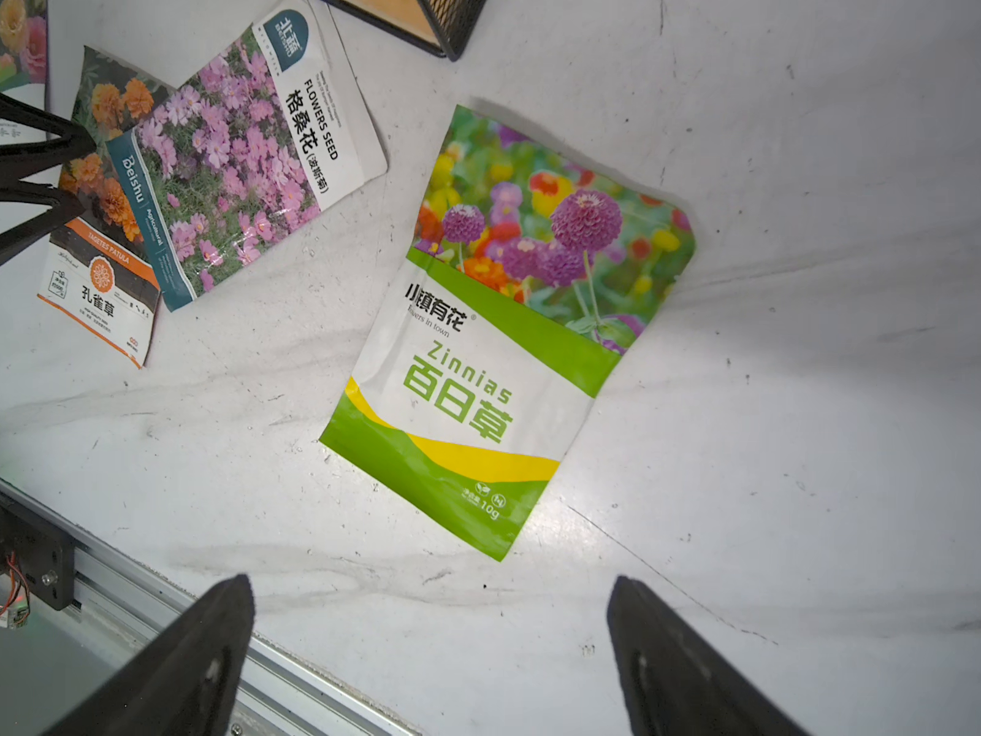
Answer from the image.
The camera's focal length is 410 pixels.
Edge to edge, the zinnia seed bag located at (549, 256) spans 11.9 cm.
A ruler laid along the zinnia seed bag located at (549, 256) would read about 18.3 cm.
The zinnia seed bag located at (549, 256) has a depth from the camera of 19.2 cm.
